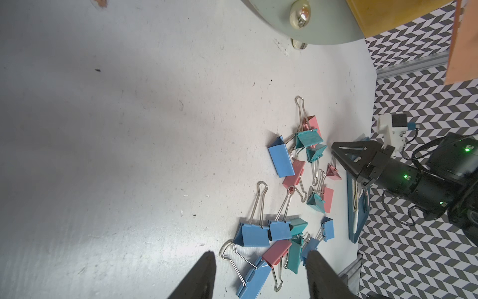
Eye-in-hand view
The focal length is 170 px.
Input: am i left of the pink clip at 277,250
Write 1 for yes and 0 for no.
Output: 1
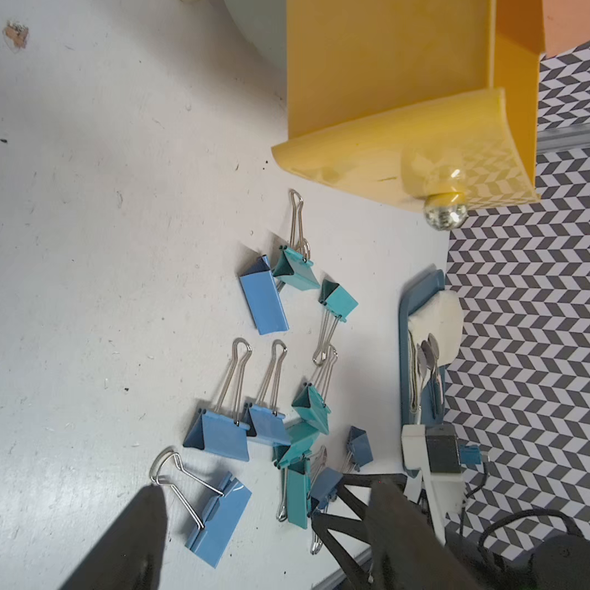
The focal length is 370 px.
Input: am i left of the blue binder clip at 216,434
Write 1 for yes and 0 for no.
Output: 0
